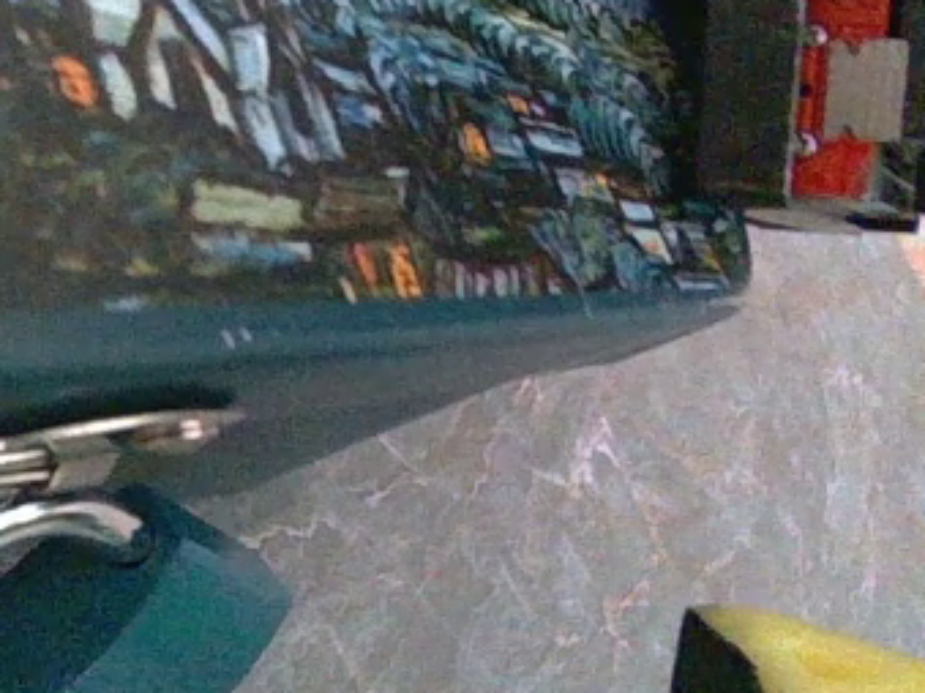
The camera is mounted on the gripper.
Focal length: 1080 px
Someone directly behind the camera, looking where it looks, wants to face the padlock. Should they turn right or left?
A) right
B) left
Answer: B
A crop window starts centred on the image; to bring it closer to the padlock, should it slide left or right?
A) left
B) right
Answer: A
